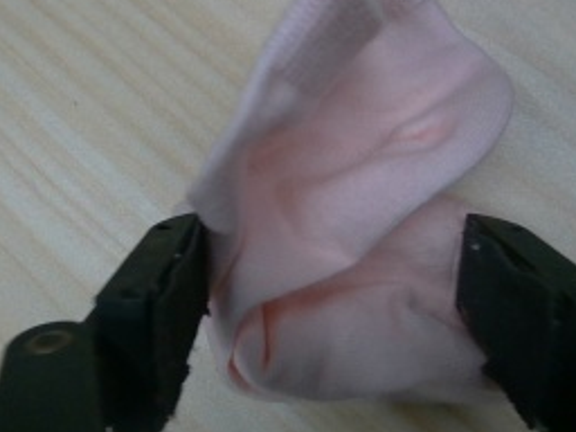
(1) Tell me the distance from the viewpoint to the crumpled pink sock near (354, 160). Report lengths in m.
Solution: 0.097 metres
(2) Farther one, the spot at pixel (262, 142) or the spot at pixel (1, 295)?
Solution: the spot at pixel (1, 295)
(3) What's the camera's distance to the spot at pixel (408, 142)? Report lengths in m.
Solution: 0.094 metres
